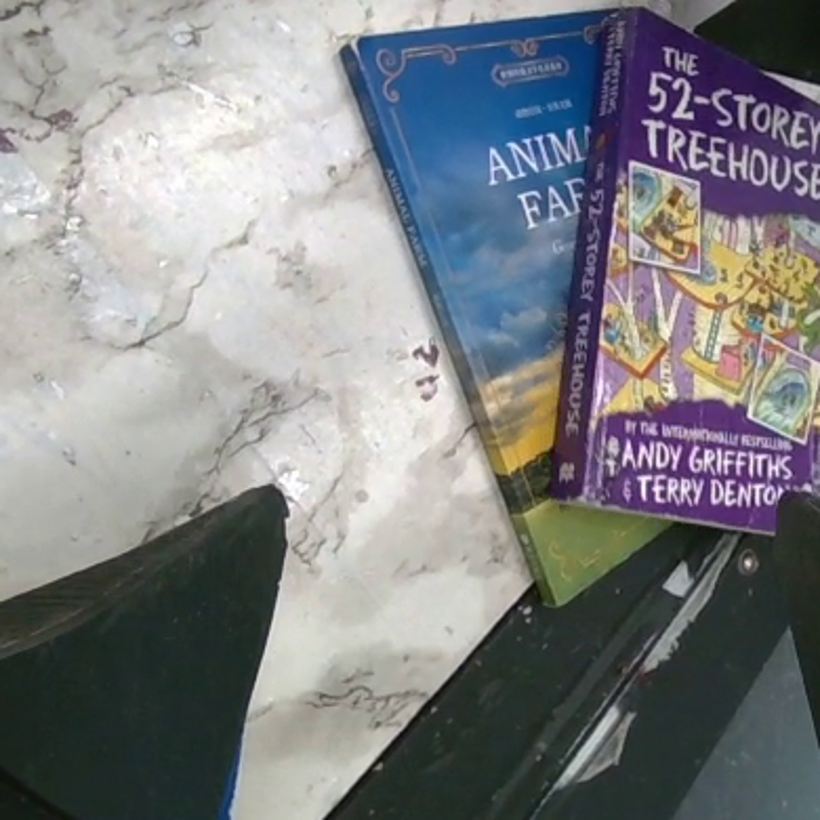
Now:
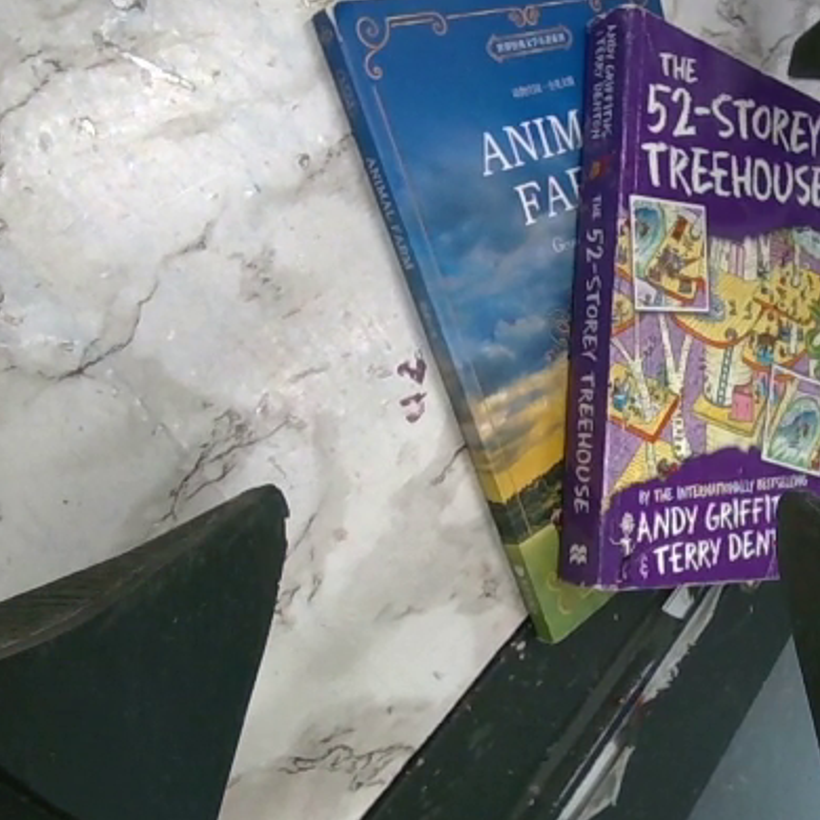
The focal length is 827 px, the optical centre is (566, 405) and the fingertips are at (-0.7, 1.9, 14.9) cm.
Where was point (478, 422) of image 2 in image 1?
[485, 401]
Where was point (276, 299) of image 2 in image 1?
[307, 288]
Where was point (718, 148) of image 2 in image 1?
[715, 134]
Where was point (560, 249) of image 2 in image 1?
[559, 250]
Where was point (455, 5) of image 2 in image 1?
[463, 39]
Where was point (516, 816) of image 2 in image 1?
[524, 770]
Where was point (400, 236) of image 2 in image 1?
[415, 236]
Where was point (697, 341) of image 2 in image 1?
[687, 298]
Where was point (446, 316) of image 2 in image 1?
[456, 306]
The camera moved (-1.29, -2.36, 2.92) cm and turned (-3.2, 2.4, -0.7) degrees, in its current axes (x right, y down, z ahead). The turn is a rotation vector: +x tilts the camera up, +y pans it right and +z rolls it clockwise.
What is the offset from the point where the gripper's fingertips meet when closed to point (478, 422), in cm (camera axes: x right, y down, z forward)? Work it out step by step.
Match in image 1: (485, 401)
Lens distortion: small
With the camera's turn undone = (485, 401) rotated by (3.2, -2.4, 0.7) degrees = (450, 353)
Parallax in y = 353 - 422 = -69 px
Pixels from centre = 353 - 405 = -52 px
Depth = (focal length * move down - pixels from centre * move ahead) / parallax = (827 * (-2.36) - (-52) * 2.92) / (-69) = (-1951.72 - (-151.84)) / (-69) = -1799.88 / (-69) = 26.1 cm
Right of the camera = (x - centre x) * depth / focal length = (478 - 566) * 26.1 / 827 = -2.8 cm
Down from the camera = (y - centre y) * depth / focal length = (422 - 405) * 26.1 / 827 = 0.5 cm
From the fingertips = (right, down, depth) - fingertips = (-2.8, 0.5, 26.1) - (-0.7, 1.9, 14.9) = (-2.1, -1.4, 11.2) cm
Is that point where the fingertips would close? no
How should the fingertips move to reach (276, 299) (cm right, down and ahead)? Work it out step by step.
Match in image 1: (307, 288)
Lens distortion: small
With the camera's turn undone = (307, 288) rotated by (3.2, -2.4, 0.7) degrees = (267, 235)
Parallax in y = 235 - 299 = -64 px
Pixels from centre = 235 - 405 = -170 px
Depth = (focal length * move down - pixels from centre * move ahead) / parallax = (827 * (-2.36) - (-170) * 2.92) / (-64) = (-1951.72 - (-496.4)) / (-64) = -1455.32 / (-64) = 22.7 cm
Right of the camera = (x - centre x) * depth / focal length = (276 - 566) * 22.7 / 827 = -8.0 cm
Down from the camera = (y - centre y) * depth / focal length = (299 - 405) * 22.7 / 827 = -2.9 cm
From the fingertips = (right, down, depth) - fingertips = (-8.0, -2.9, 22.7) - (-0.7, 1.9, 14.9) = (-7.3, -4.8, 7.8) cm
Is that point where the fingertips would close? no
